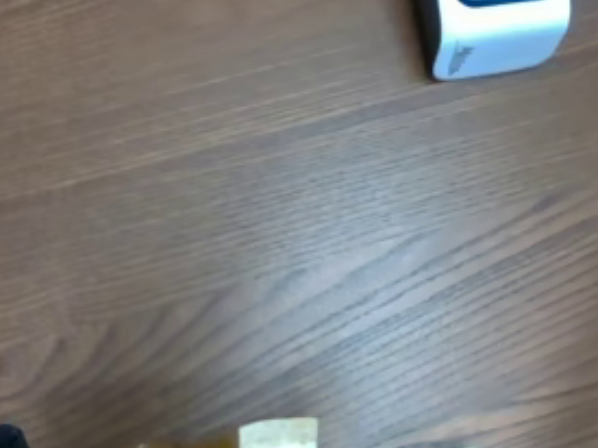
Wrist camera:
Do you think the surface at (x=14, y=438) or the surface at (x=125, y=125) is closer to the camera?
The surface at (x=14, y=438)

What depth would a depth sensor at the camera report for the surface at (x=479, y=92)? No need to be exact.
49 centimetres

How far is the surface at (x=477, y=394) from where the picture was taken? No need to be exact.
44 centimetres

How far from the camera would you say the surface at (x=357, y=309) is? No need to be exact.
45 centimetres

